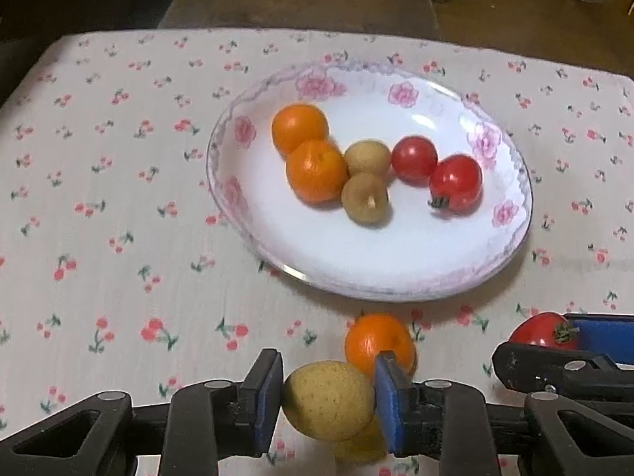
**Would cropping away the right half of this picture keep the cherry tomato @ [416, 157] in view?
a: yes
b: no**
b

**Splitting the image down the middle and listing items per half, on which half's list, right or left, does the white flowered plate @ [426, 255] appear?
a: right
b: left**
a

